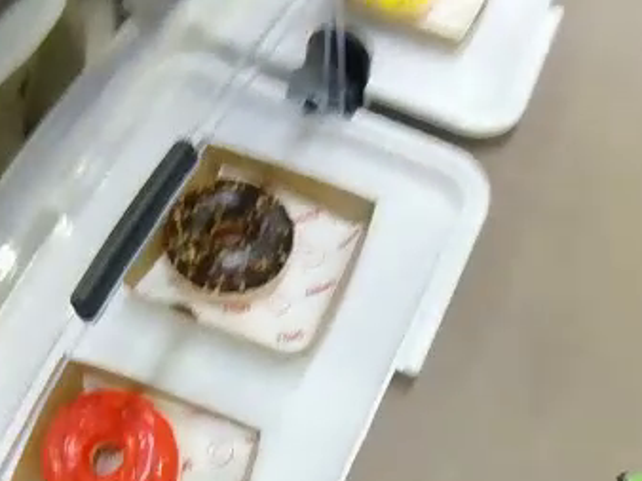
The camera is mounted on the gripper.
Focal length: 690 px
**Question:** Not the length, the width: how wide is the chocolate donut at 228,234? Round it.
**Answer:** roughly 9 cm

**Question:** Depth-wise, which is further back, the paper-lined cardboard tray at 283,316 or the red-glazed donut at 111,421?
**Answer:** the paper-lined cardboard tray

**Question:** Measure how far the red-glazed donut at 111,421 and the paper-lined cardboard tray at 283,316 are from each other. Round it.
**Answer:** roughly 14 cm

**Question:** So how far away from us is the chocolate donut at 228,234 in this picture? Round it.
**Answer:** roughly 47 cm

